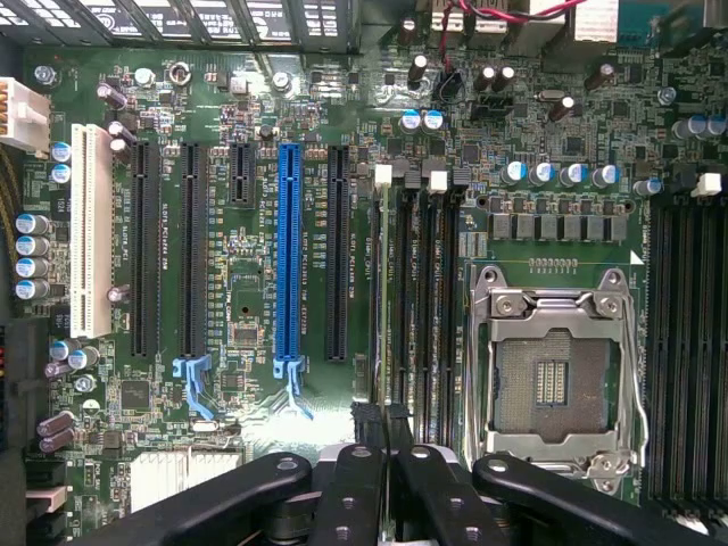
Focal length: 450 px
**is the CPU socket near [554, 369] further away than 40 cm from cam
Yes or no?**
No.

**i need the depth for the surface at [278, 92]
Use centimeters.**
I'd say 19.5 cm.

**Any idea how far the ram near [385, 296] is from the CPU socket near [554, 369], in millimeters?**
The distance is about 83 mm.

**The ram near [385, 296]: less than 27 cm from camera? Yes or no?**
Yes.

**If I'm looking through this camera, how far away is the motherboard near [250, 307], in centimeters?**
19.7 cm from the camera.

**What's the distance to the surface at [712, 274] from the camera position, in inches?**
That's 7.9 in.

